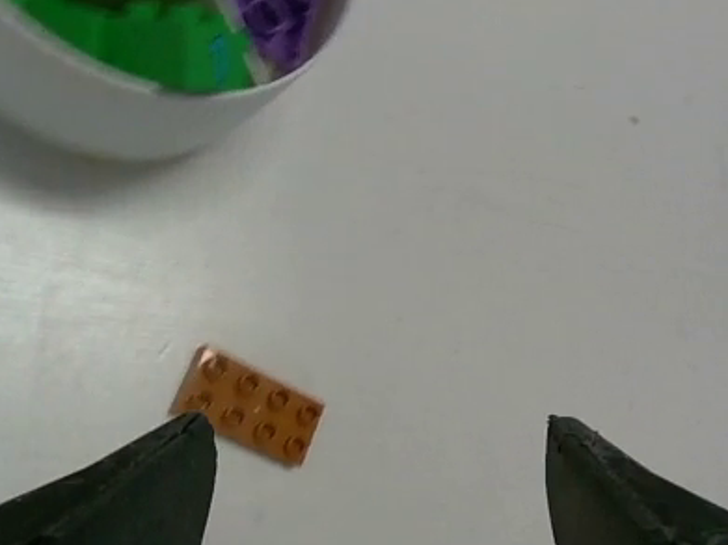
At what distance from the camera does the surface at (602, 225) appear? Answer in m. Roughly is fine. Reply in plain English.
I'd say 0.48 m.
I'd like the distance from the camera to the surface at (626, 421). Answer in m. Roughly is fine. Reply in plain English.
0.46 m, roughly.
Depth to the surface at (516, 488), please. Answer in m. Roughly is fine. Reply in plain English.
Its depth is about 0.40 m.
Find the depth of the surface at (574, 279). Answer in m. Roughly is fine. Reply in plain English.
It's 0.46 m away.
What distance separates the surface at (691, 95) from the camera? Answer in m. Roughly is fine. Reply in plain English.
Depth: 0.56 m.
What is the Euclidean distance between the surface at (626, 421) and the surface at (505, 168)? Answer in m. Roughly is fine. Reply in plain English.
~0.18 m
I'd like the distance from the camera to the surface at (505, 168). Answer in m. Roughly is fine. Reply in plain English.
Around 0.44 m.
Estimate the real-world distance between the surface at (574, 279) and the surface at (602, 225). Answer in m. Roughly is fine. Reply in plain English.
0.05 m or so.
